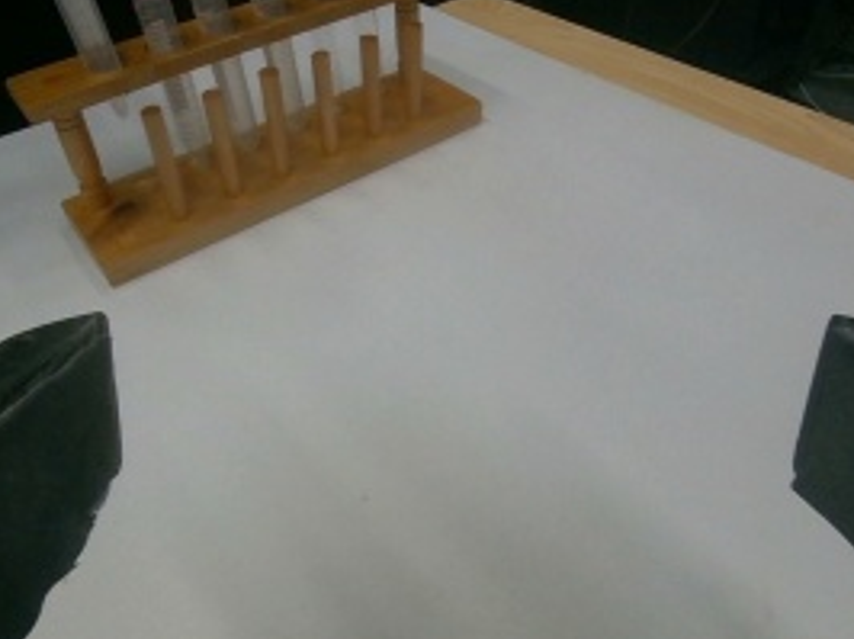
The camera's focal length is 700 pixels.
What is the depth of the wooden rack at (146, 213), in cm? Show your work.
True span ≈ 20.7 cm
Edge pixels: (78, 175), (418, 23)
Span in pixels = √((418 − 78)² + (175 − 23)²) = 372 px
Distance from the camera = focal length × true span ÷ span in pixels = 700 × 20.7 ÷ 372 = 39.0 cm
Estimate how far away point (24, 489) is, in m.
0.067
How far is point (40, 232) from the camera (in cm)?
37.2
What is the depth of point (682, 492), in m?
0.245
